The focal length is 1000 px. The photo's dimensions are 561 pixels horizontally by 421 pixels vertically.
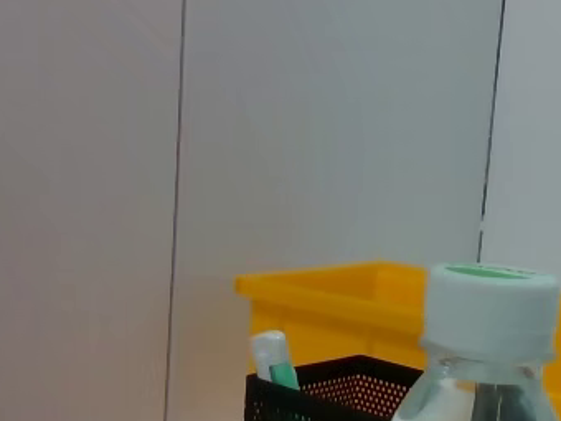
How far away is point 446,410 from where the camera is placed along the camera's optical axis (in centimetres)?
23.0

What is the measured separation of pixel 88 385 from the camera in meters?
0.572

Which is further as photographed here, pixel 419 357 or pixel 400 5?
pixel 400 5

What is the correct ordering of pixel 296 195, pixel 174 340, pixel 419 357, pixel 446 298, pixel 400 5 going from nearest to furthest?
pixel 446 298, pixel 419 357, pixel 174 340, pixel 296 195, pixel 400 5

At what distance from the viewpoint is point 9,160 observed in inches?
20.46

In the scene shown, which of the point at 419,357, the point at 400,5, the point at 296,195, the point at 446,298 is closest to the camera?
the point at 446,298

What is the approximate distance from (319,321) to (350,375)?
0.098 meters

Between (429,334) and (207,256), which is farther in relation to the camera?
(207,256)

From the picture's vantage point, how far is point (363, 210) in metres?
0.772

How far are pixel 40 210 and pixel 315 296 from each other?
0.149m

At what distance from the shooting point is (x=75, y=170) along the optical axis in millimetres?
552

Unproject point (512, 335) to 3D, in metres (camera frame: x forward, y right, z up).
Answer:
(0.226, 0.053, -0.029)

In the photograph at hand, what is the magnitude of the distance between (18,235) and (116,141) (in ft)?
0.261

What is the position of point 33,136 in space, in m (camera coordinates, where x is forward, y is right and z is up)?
(0.530, -0.124, 0.037)

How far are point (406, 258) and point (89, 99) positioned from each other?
0.358m

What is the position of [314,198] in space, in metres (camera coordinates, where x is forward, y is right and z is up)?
(0.720, 0.024, 0.008)

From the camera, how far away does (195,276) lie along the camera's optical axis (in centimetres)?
63.2

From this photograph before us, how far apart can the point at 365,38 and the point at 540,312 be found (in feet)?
1.788

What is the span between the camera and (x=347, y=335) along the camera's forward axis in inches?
20.90

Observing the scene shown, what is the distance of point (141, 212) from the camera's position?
0.591 m

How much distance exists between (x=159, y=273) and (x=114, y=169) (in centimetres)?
7.2

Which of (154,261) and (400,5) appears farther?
(400,5)

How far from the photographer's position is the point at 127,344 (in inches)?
23.31
